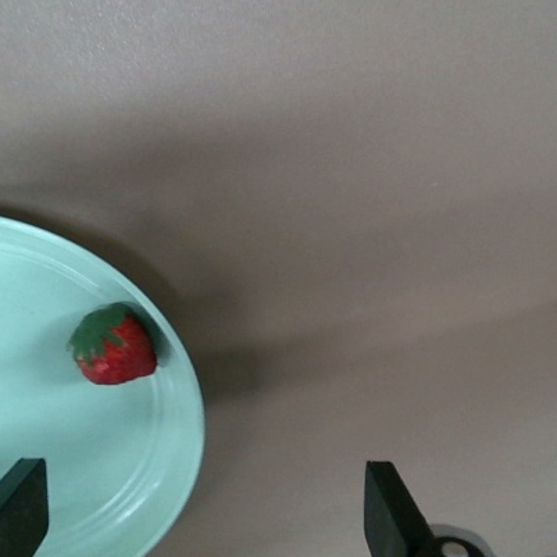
Question: Say whether the round mint-green plate seen at x=0, y=304 is left of the gripper. True or false?
Answer: True.

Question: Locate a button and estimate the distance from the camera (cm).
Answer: I'd need a view that shows the button, and this one doesn't.

